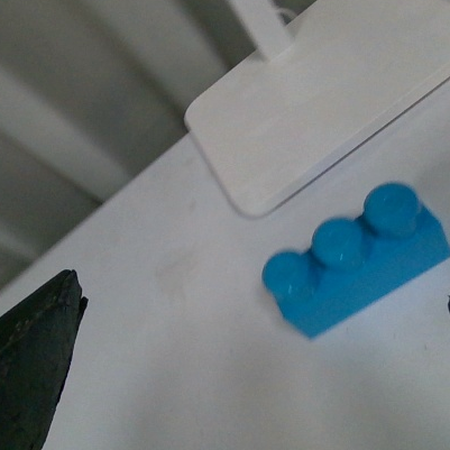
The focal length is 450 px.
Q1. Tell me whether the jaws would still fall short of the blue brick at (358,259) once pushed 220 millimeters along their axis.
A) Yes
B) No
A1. B

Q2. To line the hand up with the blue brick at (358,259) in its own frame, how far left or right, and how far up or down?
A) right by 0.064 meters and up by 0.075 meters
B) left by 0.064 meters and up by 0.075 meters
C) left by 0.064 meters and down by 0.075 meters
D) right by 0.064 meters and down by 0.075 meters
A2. D

